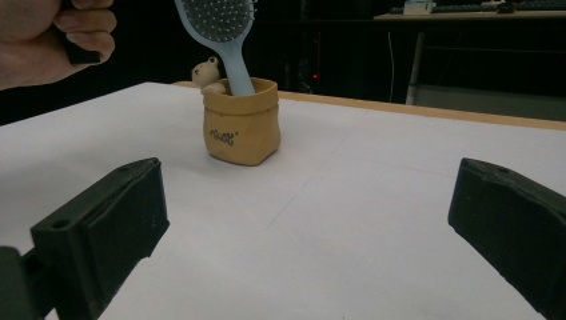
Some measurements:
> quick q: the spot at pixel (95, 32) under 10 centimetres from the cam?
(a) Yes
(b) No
(b) No
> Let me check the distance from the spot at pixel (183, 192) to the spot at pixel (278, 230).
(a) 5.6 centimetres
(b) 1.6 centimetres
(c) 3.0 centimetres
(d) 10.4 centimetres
(d) 10.4 centimetres
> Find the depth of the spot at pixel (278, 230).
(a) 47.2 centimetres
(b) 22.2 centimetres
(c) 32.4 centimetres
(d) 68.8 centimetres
(b) 22.2 centimetres
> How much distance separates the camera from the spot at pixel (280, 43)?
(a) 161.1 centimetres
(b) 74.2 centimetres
(a) 161.1 centimetres
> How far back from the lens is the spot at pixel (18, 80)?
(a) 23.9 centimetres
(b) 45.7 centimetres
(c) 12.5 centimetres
(a) 23.9 centimetres
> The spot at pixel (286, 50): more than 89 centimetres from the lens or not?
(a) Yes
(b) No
(a) Yes
